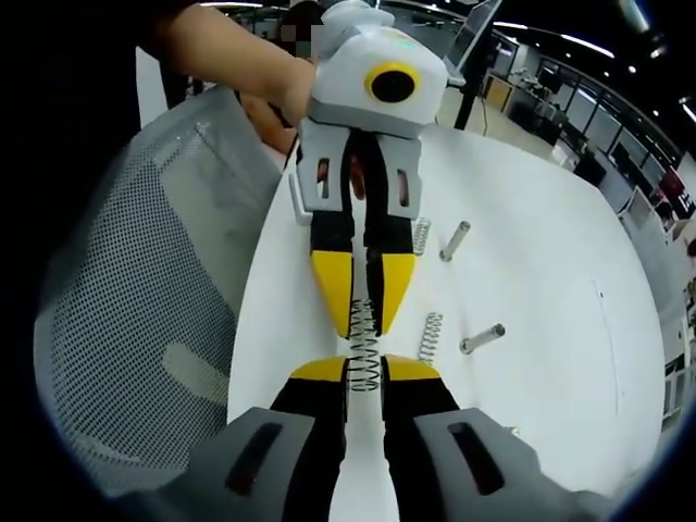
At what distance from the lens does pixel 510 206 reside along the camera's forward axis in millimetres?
345

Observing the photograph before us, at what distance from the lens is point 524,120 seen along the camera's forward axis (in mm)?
3056

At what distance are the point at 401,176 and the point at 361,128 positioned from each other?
40 mm

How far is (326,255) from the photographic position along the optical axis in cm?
12.0

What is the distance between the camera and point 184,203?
182mm

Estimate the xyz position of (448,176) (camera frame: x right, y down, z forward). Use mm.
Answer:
(162, -141, 366)

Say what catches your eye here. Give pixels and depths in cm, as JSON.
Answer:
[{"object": "pin", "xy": [482, 337], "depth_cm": 16.9}]

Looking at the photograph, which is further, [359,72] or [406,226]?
[406,226]

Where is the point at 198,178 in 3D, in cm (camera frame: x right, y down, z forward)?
(-17.2, -8.5, 19.7)

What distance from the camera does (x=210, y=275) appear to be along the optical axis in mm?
207

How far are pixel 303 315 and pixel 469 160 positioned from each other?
0.444m

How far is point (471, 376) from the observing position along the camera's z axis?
7.15 inches

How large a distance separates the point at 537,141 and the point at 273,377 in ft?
16.829

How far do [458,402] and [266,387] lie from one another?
0.569ft

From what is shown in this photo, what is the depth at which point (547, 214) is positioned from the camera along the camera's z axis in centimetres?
35.4

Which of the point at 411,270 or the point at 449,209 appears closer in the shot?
the point at 411,270

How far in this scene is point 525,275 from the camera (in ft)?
0.844

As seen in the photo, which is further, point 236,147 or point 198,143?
point 236,147
